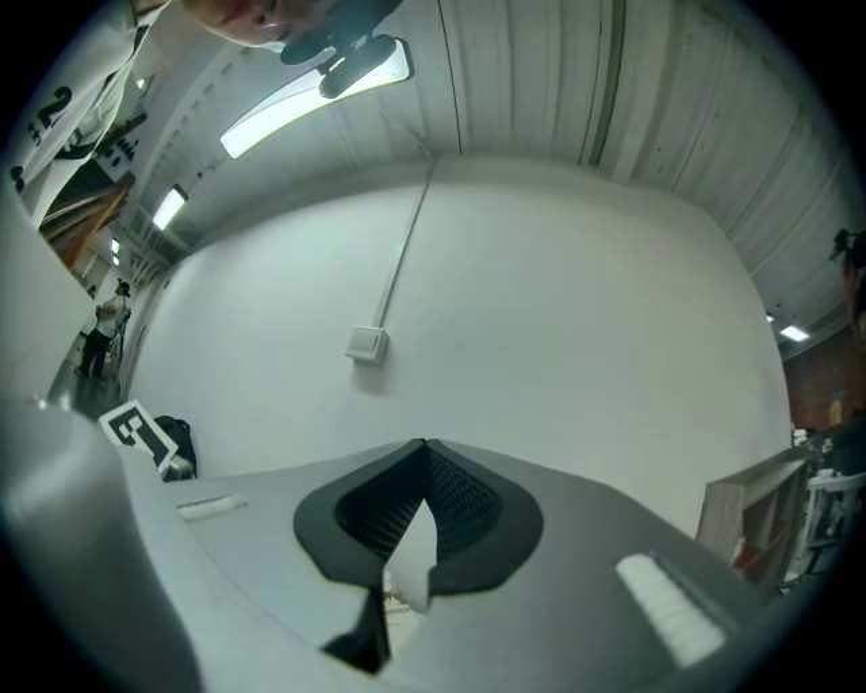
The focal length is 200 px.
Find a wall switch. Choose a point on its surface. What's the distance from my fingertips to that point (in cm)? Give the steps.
Where the fingertips would meet: pixel (417, 438), depth ≈ 10.7 cm
Wall switch: pixel (368, 343), depth ≈ 48.6 cm
Forward = object depth - fingertip depth = 48.6 - 10.7 = 37.9 cm
Right of the fingertips ≈ -14.3 cm
Down from the fingertips ≈ -5.0 cm
Straight-line distance = √(forward² + right² + down²) = √(37.9² + (-14.3)² + (-5.0)²) = 40.8 cm
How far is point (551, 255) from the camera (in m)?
0.55
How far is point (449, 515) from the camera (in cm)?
7.6
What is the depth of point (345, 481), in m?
0.07
